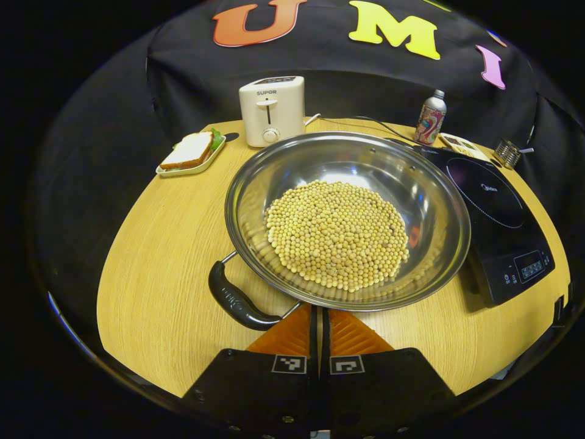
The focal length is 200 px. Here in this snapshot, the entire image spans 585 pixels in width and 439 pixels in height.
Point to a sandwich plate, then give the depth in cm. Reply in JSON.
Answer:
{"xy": [191, 155], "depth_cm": 31.8}

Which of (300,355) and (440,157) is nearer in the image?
(300,355)

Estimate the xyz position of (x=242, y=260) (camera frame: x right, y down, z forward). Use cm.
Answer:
(-5.7, 5.1, 20.8)

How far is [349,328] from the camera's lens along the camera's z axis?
9.9 centimetres

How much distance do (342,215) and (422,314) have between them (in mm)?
157

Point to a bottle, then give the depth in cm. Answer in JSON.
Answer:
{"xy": [431, 117], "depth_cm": 31.4}

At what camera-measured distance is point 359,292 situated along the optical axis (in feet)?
0.522

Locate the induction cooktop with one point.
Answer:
[494, 210]

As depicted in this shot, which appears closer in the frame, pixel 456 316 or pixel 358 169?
pixel 456 316

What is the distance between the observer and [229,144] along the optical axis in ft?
1.326

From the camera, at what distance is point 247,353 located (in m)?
0.070

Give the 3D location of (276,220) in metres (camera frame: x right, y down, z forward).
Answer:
(-0.018, 0.001, 0.220)

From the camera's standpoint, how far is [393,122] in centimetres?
56.0

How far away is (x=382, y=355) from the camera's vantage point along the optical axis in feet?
0.194

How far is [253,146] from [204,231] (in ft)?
0.740

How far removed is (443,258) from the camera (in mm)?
134

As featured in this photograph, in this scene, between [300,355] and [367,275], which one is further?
[367,275]

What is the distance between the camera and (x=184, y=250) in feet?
0.729

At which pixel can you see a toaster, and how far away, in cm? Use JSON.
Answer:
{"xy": [272, 110], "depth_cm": 29.6}

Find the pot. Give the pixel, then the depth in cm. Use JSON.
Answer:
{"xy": [348, 219], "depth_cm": 21.7}

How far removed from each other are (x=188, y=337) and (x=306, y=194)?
0.238 metres

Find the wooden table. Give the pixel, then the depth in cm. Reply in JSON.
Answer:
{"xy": [162, 256], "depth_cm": 21.6}

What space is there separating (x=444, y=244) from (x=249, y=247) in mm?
183
